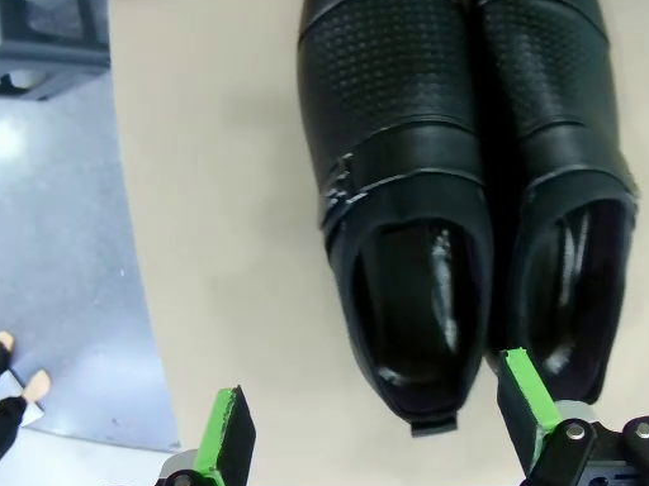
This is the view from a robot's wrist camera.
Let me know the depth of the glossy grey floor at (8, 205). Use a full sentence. In camera coordinates, the glossy grey floor at (8, 205) has a depth of 1.276 m.
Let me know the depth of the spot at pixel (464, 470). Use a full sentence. In camera coordinates, the spot at pixel (464, 470) has a depth of 0.327 m.
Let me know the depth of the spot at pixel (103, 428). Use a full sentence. In camera coordinates, the spot at pixel (103, 428) has a depth of 1.549 m.
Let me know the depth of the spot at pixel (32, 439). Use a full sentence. In camera coordinates, the spot at pixel (32, 439) has a depth of 1.598 m.
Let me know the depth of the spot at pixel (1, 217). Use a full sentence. In camera coordinates, the spot at pixel (1, 217) has a depth of 1.293 m.
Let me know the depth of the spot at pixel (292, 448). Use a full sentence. In camera coordinates, the spot at pixel (292, 448) has a depth of 0.329 m.
